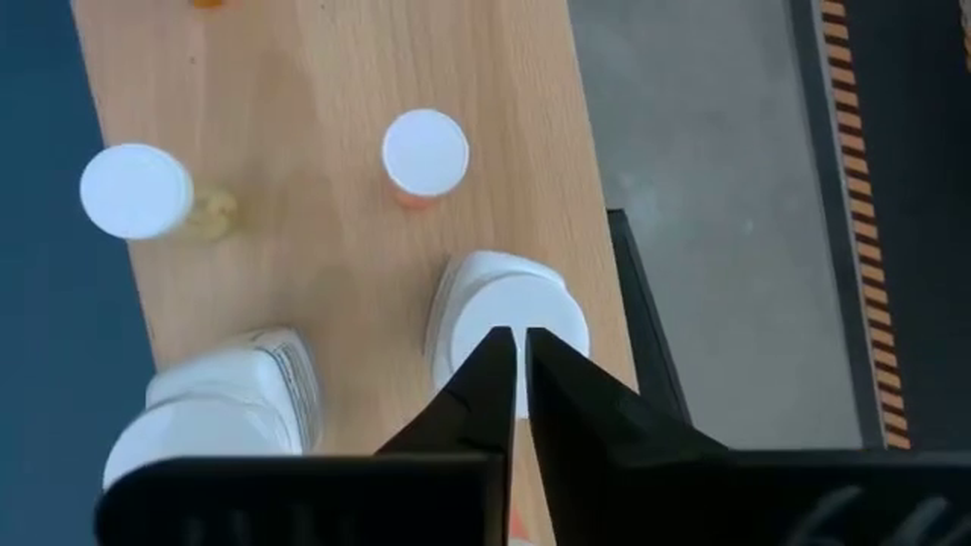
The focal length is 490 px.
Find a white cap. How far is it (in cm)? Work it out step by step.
Position in the image: (137, 181)
Edge pixels: (137, 144), (137, 238)
Size in pixels = 238 - 144 = 94 px
Real size: about 2.6 cm
Distance from the camera = focal length * real size / size in pixels = 490 * 2.6 / 94 = 13.6 cm
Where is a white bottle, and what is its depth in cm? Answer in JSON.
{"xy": [234, 402], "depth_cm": 12.3}
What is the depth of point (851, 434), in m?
1.44
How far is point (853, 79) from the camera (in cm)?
145.8
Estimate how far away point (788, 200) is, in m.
1.41
